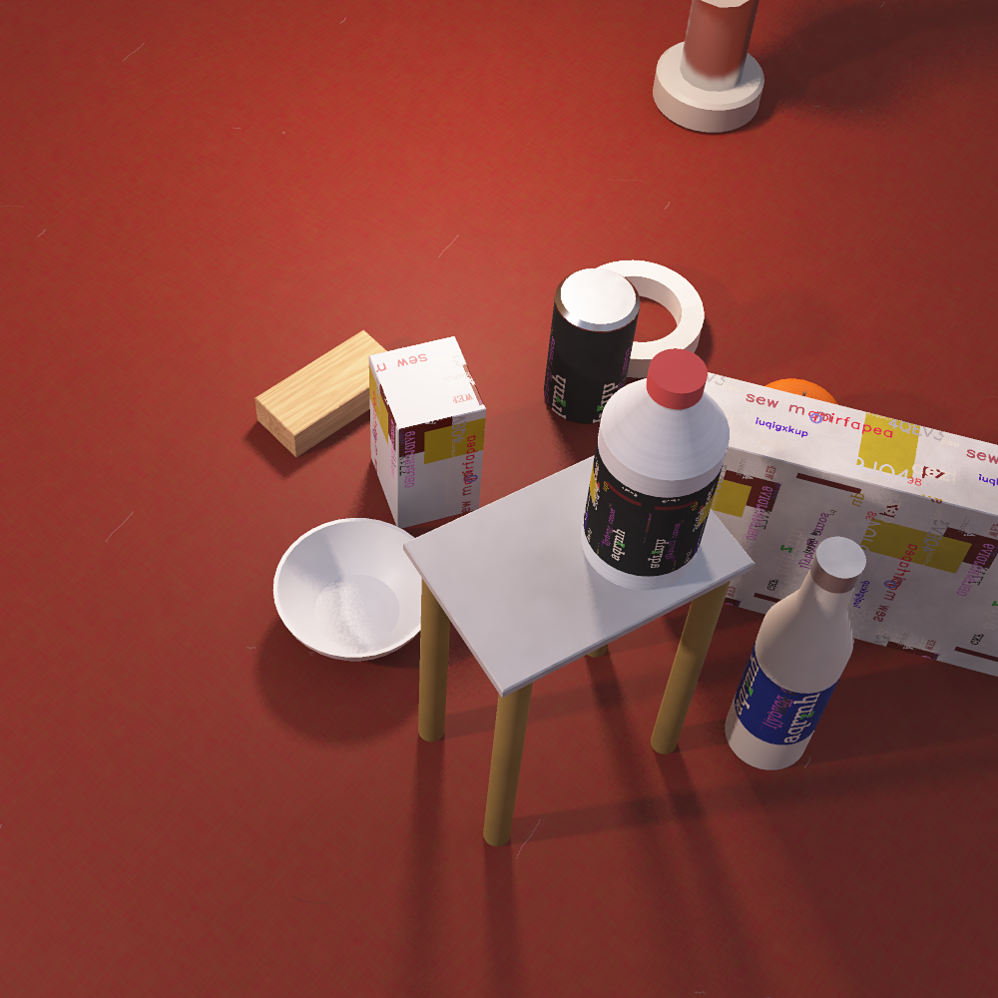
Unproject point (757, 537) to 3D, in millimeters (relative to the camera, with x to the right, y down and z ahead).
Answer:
(184, 27, 1093)

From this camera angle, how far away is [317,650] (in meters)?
1.083

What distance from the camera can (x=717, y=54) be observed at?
4.681ft

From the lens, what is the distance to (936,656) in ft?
3.762

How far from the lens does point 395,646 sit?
1.089 metres

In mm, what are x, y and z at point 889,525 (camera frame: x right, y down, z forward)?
(265, 18, 1041)

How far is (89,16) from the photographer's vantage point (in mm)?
1531

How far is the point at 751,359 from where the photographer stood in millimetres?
1315

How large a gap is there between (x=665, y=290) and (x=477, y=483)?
0.278 m

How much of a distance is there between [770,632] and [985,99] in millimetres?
792

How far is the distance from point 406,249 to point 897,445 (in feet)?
1.709

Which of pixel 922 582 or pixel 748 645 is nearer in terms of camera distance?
pixel 922 582

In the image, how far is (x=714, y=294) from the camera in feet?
4.451

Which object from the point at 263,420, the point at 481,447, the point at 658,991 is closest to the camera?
the point at 658,991

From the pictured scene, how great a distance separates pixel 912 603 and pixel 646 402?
39.8 centimetres

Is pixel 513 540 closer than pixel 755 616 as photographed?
Yes

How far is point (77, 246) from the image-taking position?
1350 millimetres
